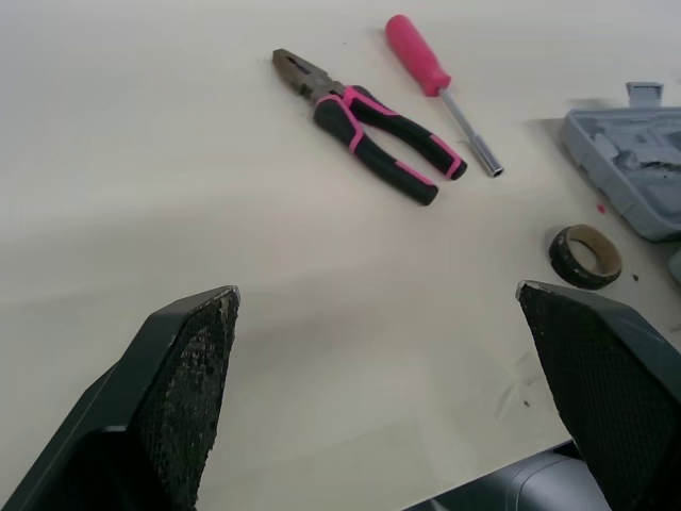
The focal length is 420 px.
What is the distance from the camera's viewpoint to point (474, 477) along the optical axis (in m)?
0.162

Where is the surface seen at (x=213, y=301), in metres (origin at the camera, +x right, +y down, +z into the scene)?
(-0.027, 0.009, 0.086)

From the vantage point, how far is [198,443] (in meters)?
0.075

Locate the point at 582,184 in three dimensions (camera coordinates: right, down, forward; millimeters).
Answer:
(154, -48, 270)

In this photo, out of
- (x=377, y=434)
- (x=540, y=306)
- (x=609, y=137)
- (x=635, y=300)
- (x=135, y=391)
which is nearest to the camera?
(x=135, y=391)

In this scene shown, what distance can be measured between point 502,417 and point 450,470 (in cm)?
3.4

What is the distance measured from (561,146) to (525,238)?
0.099 metres

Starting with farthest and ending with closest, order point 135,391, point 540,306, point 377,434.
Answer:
point 377,434 > point 540,306 > point 135,391

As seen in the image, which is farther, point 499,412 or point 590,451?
point 499,412

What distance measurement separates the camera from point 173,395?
6.5 centimetres

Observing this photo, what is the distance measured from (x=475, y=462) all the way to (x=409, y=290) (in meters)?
0.076

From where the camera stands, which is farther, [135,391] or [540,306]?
[540,306]

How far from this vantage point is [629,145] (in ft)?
0.960

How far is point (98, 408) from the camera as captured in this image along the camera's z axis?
5.7 centimetres

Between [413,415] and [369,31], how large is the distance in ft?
0.887

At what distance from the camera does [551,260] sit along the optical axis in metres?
0.232

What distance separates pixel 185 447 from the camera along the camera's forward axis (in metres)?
0.069

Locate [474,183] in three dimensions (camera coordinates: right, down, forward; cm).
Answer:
(7.5, -4.4, 24.4)

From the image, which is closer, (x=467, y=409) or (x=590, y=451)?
(x=590, y=451)

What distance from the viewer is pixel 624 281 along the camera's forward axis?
0.233 meters

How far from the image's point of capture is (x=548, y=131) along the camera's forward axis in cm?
29.1

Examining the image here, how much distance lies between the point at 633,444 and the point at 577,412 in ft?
0.051

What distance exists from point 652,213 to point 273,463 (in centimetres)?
26.1
